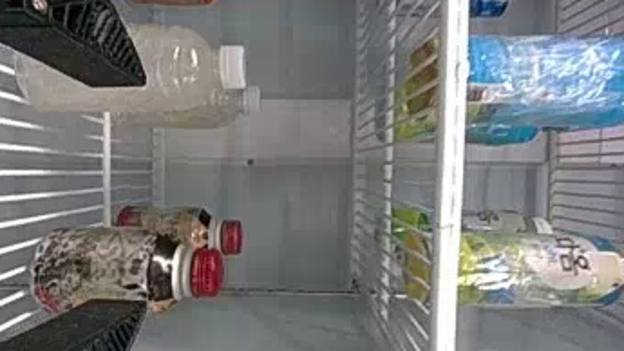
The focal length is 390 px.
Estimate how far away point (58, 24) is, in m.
0.124
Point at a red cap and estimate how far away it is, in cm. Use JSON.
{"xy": [207, 259], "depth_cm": 28.9}
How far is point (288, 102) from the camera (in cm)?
56.2
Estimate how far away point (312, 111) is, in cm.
56.2
